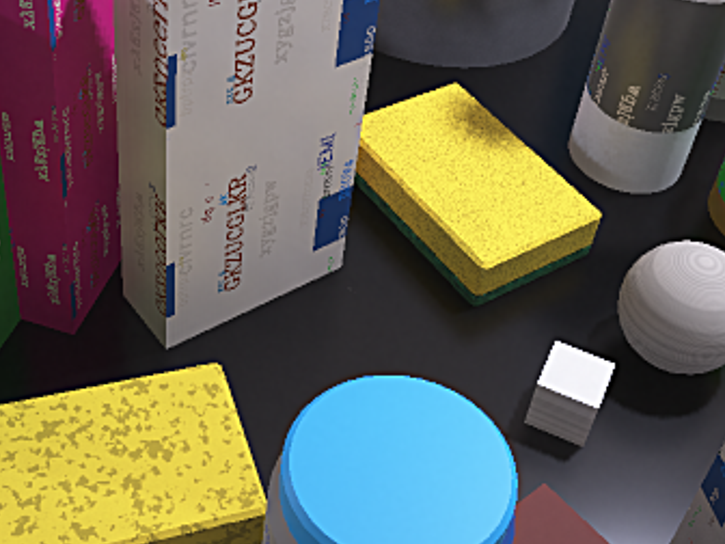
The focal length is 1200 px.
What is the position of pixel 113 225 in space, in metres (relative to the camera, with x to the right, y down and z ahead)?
(-0.107, -0.020, 0.513)

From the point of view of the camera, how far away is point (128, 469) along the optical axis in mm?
426

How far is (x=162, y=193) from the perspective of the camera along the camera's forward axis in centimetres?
44.4

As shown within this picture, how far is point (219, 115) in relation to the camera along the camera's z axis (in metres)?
0.432

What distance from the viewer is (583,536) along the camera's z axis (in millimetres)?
428

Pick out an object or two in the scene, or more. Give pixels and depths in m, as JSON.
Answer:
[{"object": "block", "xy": [568, 393], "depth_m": 0.481}]

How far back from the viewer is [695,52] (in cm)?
54.8

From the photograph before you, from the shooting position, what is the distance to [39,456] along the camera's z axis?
16.74 inches

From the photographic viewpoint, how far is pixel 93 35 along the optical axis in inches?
16.99

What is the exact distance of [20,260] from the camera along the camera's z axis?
0.481 meters

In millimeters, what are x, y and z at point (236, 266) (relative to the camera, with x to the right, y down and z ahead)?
(-52, -2, 498)
